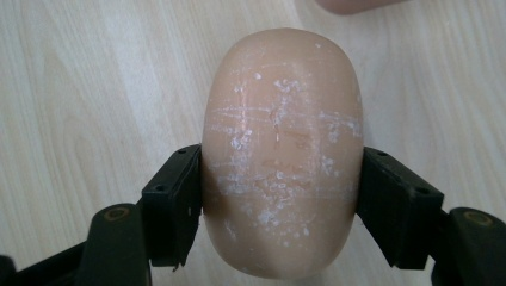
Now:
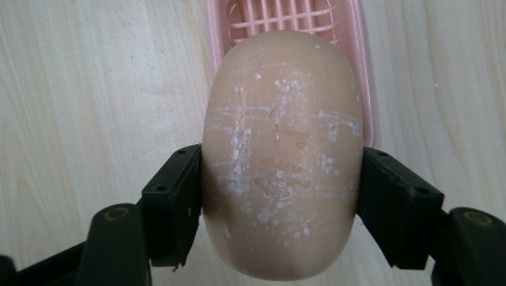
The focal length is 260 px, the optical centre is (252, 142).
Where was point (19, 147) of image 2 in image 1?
[43, 12]
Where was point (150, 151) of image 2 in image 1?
[210, 0]
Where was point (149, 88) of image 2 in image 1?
out of view
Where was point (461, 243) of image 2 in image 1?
on the gripper
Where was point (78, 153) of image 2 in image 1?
[118, 12]
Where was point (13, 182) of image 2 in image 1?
[39, 58]
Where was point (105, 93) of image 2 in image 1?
out of view
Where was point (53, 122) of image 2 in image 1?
out of view
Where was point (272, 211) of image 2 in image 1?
moved
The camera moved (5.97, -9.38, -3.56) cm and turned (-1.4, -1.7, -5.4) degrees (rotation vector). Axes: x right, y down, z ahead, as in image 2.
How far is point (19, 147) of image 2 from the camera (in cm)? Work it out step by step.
Match in image 1: (43, 12)
Lens distortion: small
Without the rotation = (43, 12) rotated by (1.4, 1.7, 5.4) degrees = (66, -12)
Shift in y = -12 - 147 = -159 px
Pixels from centre = -12 - 142 = -154 px
Depth = (focal length · move down - pixels from centre · move ahead) / shift = (260 · (-9.38) - (-154) · (-3.56)) / (-159) = (-2438.8 - 548.24) / (-159) = -2987.04 / (-159) = 18.8 cm
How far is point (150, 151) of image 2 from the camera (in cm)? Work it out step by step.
Match in image 1: (210, 0)
Lens distortion: small
Without the rotation = (210, 0) rotated by (1.4, 1.7, 5.4) degrees = (231, -11)
Shift in y = -11 - 151 = -162 px
Pixels from centre = -11 - 142 = -153 px
Depth = (focal length · move down - pixels from centre · move ahead) / shift = (260 · (-9.38) - (-153) · (-3.56)) / (-162) = (-2438.8 - 544.68) / (-162) = -2983.48 / (-162) = 18.4 cm
